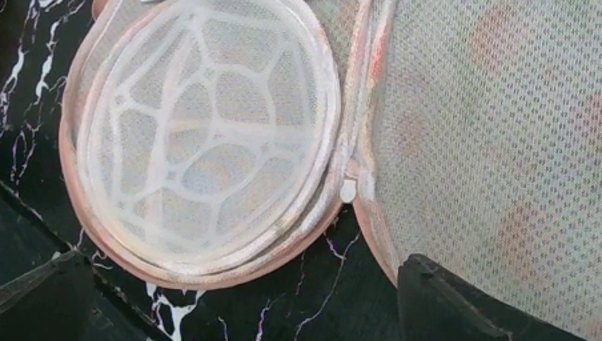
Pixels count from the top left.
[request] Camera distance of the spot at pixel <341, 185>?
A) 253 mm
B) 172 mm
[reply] A) 253 mm
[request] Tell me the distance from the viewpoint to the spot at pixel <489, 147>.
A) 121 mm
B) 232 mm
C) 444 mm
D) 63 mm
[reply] B) 232 mm
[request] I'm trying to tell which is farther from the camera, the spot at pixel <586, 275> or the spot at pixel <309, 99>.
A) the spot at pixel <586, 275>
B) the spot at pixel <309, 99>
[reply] B) the spot at pixel <309, 99>
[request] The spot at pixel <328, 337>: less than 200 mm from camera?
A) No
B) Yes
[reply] A) No
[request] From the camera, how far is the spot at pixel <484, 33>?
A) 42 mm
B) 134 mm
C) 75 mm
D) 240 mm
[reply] D) 240 mm
